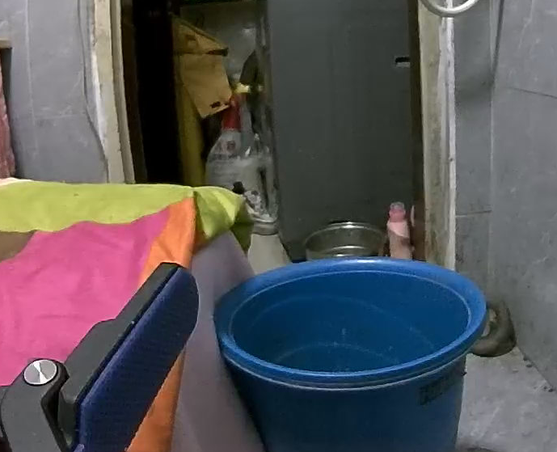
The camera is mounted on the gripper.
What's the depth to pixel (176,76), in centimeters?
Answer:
173.7
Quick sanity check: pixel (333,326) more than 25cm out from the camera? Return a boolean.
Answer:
true
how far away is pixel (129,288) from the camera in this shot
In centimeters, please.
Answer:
37.1
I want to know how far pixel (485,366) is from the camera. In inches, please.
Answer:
38.4
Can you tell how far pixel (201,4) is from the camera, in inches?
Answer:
78.8
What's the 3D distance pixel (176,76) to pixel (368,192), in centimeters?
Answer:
82.8
